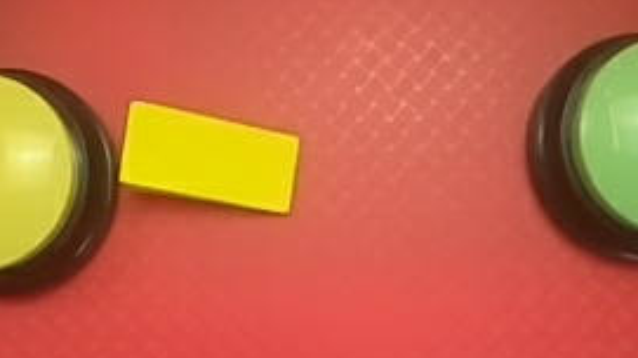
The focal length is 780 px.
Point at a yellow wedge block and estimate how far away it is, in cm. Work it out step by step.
Location: (180, 151)
Opposite edges: (126, 143), (296, 173)
Size in pixels = sqrt((296 - 126)**2 + (173 - 143)**2) = 173 px
Physical size ~ 6.3 cm
Distance = focal length * physical size / size in pixels = 780 * 6.3 / 173 = 28.4 cm
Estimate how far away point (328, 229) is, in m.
0.297
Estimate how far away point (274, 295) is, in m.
0.296
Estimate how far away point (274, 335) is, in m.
0.295
